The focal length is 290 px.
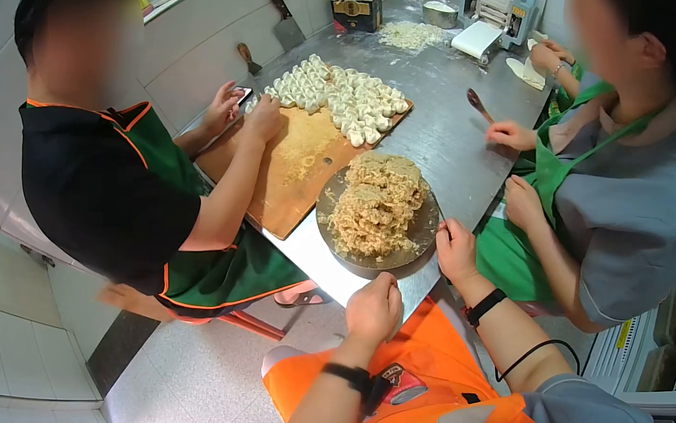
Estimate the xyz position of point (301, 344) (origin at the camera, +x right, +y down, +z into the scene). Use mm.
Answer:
(-145, 521, 1058)

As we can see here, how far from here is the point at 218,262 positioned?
1.874 feet

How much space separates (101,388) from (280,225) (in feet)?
4.808

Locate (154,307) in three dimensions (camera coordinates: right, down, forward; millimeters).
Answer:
(-807, 401, 1040)

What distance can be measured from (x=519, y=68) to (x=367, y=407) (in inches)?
41.59

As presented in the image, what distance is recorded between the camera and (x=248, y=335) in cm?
107.6

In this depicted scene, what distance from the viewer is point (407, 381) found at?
17.40 inches

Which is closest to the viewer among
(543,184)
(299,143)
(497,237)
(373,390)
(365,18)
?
(373,390)

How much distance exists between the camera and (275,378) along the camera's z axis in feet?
1.933

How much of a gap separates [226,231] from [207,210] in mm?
61

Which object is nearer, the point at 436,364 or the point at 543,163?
the point at 543,163

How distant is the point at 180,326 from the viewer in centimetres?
112.0

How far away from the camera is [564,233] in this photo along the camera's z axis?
0.398 m

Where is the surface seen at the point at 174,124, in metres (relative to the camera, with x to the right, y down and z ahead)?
(-0.477, -0.272, 0.737)

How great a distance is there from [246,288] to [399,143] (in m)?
0.479

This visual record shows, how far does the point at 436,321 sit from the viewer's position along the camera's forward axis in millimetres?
544

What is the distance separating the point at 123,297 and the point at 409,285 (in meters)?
0.952

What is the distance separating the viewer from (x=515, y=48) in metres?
0.812

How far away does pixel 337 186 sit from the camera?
0.566 metres

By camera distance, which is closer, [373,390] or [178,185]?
[373,390]

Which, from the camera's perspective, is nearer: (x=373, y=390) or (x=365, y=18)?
(x=373, y=390)

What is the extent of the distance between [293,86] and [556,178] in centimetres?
65.0

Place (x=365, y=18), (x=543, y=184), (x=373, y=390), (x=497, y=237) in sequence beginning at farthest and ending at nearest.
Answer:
1. (x=365, y=18)
2. (x=497, y=237)
3. (x=543, y=184)
4. (x=373, y=390)
